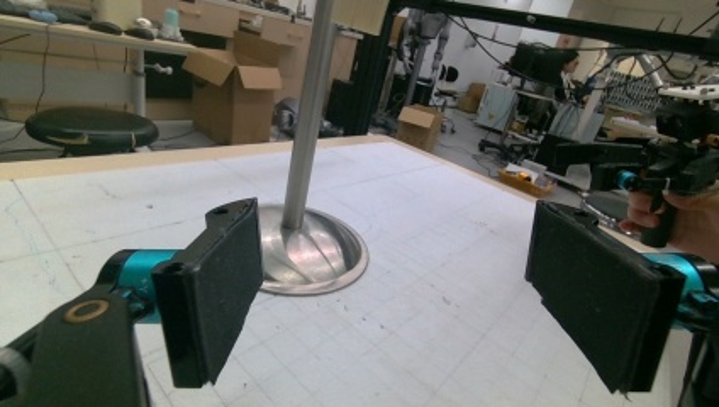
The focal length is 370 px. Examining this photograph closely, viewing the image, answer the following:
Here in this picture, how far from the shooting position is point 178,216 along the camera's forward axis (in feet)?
1.120

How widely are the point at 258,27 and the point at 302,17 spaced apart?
22.32 inches

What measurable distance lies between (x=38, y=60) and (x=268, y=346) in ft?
7.247

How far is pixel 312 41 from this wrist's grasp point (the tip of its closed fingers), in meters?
0.201

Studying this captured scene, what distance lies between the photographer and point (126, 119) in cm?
113.9

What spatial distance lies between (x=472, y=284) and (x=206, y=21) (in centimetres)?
270.8

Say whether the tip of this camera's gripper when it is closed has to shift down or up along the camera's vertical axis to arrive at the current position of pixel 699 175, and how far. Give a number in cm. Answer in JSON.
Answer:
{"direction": "up", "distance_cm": 3.1}

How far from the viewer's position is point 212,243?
7.3 cm

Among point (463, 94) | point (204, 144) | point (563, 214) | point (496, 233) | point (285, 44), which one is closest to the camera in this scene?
point (563, 214)

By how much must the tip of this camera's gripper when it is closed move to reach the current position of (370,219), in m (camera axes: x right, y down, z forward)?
(0.003, 0.012, 0.310)

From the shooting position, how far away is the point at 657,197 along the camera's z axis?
0.352m

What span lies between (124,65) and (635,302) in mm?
2289

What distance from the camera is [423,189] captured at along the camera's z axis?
0.552 metres

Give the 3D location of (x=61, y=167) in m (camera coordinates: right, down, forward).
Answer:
(-0.307, -0.037, 0.375)

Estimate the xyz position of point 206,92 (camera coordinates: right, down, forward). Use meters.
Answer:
(-0.969, -0.697, 2.310)

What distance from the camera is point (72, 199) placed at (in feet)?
1.072

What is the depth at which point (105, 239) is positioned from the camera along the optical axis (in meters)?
0.289

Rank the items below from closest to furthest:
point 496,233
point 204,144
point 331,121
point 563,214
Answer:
1. point 563,214
2. point 496,233
3. point 204,144
4. point 331,121

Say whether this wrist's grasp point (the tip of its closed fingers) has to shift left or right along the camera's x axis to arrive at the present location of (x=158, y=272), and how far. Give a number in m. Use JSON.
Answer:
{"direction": "left", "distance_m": 0.045}

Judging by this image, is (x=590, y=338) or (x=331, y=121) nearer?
(x=590, y=338)

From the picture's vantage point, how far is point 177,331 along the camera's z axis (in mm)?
66

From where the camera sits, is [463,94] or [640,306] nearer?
[640,306]

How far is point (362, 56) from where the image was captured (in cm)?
149.8

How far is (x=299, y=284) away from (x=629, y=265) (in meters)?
0.246

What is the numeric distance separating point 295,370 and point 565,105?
3.802 metres

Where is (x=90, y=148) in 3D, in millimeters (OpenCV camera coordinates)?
(-722, -146, 979)

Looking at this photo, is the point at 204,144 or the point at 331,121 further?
the point at 331,121
